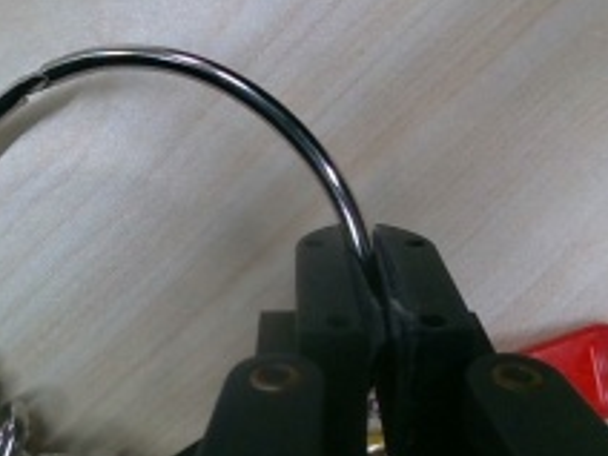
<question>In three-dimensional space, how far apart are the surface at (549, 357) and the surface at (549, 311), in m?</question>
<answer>~0.011 metres.</answer>
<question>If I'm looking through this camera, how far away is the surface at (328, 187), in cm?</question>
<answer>~12.7 centimetres.</answer>
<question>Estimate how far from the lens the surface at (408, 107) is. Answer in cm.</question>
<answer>~12.8 centimetres.</answer>
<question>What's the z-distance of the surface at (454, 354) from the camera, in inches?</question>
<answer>~3.1 inches.</answer>
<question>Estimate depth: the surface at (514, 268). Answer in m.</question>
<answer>~0.137 metres.</answer>
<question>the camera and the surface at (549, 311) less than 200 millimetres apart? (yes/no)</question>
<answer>Yes.</answer>
